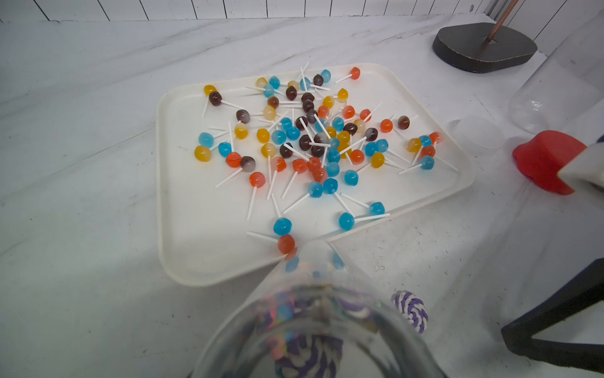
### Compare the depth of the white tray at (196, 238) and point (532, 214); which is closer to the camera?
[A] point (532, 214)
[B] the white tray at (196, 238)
[B] the white tray at (196, 238)

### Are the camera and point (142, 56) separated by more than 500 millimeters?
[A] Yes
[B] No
[B] No

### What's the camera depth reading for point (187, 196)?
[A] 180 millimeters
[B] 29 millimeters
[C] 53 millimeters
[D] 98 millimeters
[A] 180 millimeters

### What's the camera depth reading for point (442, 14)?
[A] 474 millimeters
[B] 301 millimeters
[A] 474 millimeters

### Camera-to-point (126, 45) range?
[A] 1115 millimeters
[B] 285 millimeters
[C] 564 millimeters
[B] 285 millimeters

